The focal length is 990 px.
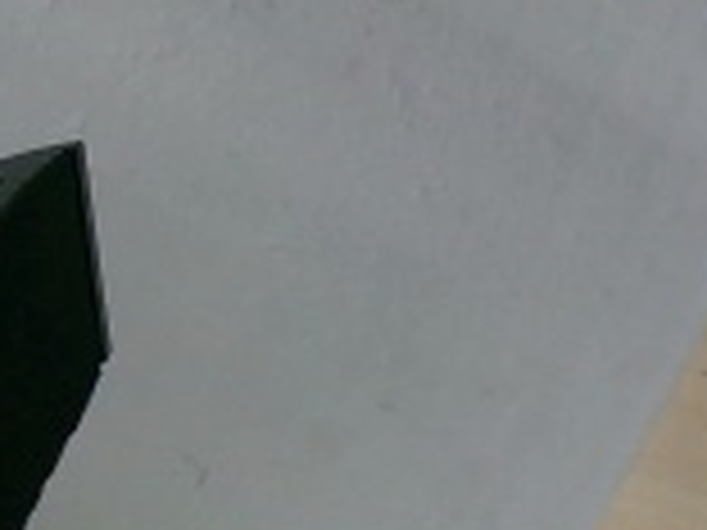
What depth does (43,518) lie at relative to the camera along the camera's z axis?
0.274m

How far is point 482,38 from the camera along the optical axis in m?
0.255

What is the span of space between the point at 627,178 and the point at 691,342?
48mm

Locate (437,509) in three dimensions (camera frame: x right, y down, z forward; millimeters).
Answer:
(23, 66, 272)

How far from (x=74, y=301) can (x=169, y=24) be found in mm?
173

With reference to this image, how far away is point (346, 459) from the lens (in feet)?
0.888

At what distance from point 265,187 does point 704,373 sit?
0.138 m

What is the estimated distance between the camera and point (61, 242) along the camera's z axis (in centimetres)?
9.5

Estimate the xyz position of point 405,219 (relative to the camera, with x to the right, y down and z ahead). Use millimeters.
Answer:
(14, -12, 262)

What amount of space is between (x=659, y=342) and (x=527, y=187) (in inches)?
2.17

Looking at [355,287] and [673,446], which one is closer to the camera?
[355,287]

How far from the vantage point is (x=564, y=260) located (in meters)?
0.263

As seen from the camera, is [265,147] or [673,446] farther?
[673,446]

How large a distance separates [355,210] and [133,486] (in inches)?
3.77

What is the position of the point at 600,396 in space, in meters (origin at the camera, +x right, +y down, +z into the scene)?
(0.067, 0.035, 0.268)

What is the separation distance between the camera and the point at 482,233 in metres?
0.262

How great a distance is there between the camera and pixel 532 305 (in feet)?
0.868

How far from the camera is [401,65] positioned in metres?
0.257

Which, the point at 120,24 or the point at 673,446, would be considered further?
the point at 673,446

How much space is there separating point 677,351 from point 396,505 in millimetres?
87

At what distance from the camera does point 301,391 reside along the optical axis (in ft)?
0.881
